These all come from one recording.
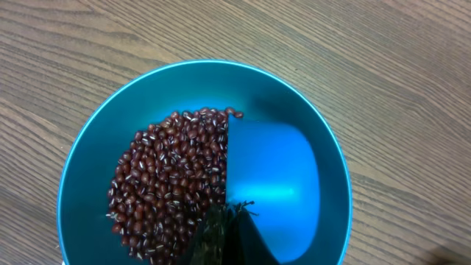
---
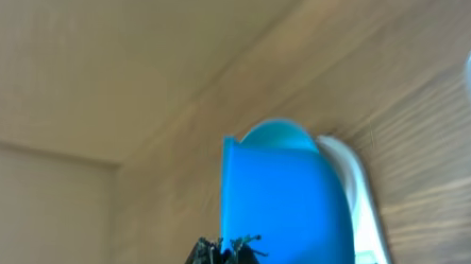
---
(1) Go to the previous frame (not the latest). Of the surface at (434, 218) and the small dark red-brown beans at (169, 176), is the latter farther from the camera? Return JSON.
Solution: {"value": false}
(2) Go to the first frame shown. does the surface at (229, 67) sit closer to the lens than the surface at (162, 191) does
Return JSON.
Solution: {"value": true}
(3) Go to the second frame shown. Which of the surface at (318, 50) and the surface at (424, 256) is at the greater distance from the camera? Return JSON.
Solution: {"value": "surface at (318, 50)"}
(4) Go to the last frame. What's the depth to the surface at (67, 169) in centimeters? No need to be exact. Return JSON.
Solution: {"value_cm": 99}
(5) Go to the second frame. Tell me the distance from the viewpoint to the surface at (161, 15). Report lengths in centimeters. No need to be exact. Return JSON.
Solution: {"value_cm": 59}
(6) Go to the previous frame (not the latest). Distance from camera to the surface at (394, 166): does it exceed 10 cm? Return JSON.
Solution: {"value": true}
